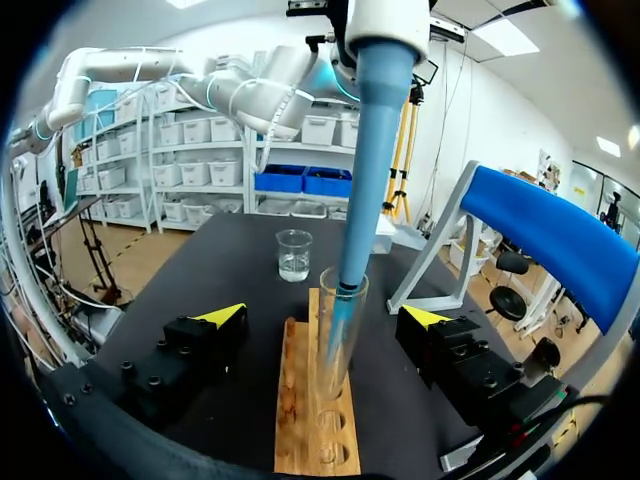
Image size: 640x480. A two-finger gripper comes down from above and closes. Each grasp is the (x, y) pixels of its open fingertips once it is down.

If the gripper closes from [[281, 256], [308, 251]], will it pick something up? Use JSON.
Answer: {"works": false, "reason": "too_narrow"}

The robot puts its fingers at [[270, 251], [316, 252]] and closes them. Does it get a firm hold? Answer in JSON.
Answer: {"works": true}

